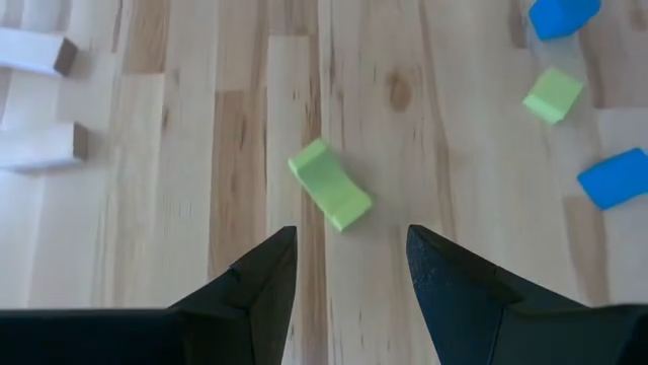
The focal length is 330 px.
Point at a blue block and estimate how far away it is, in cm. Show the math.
Location: (613, 181)
Endpoints: (609, 159), (627, 200)
Apparent size = √((627 - 609)² + (200 - 159)²) = 45 px
True size ≈ 3.1 cm
Depth = focal length · true size / apparent size = 330 · 3.1 / 45 = 22.7 cm
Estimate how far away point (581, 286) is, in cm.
23.3
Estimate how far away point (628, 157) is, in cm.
22.6
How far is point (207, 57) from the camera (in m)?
0.274
